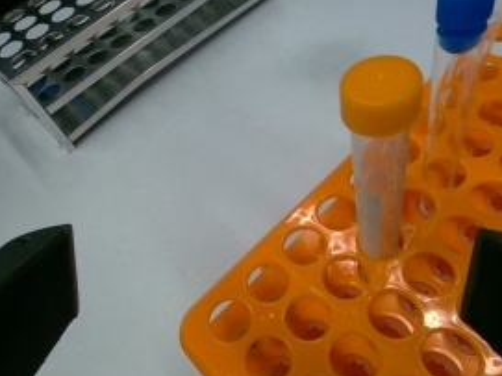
<question>The perforated metal tube rack at (47, 43) stays put while the orange rack at (330, 343) is moved to it. Is that move closer to the camera or farther from the camera?</question>
<answer>Farther.</answer>
<question>versus the perforated metal tube rack at (47, 43), is the orange cap at (382, 84) farther or closer in camera depth?</question>
<answer>Closer.</answer>
<question>Which horizontal direction does the perforated metal tube rack at (47, 43) take toward the orange cap at (382, 84) in this image, right or left?</question>
<answer>Right.</answer>
